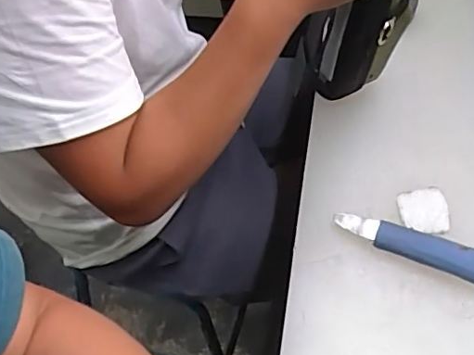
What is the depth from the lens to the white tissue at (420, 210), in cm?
56.6
